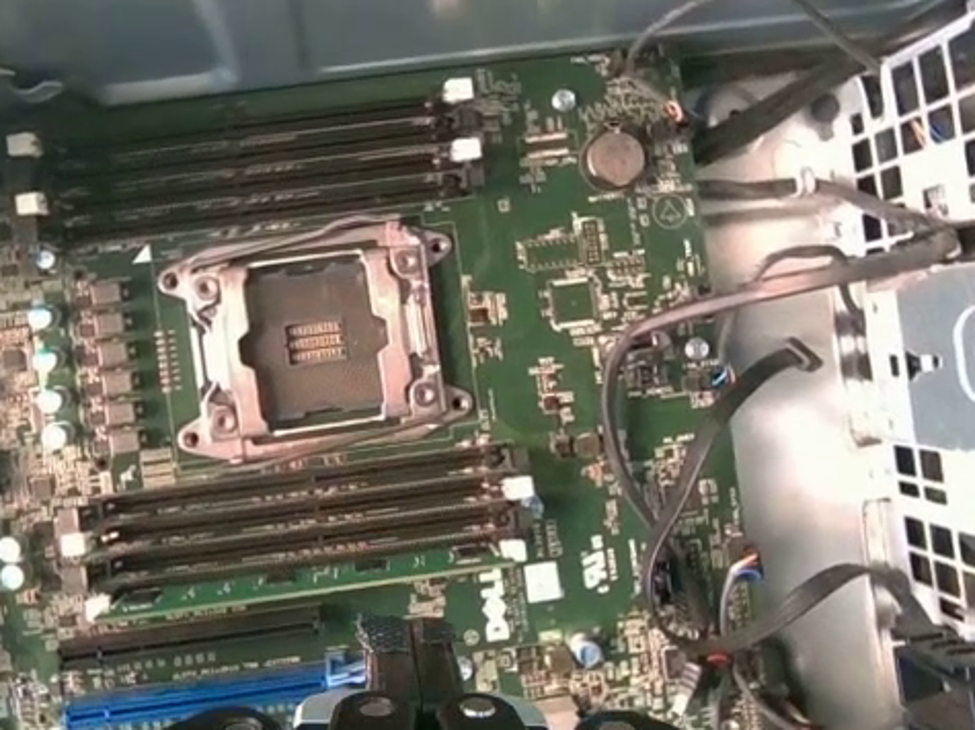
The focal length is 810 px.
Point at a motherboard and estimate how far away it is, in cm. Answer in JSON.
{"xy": [247, 359], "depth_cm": 28.4}
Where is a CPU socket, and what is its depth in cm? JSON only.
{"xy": [313, 322], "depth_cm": 28.6}
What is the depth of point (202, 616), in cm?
28.5
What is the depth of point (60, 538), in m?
0.267
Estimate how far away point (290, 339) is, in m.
0.286
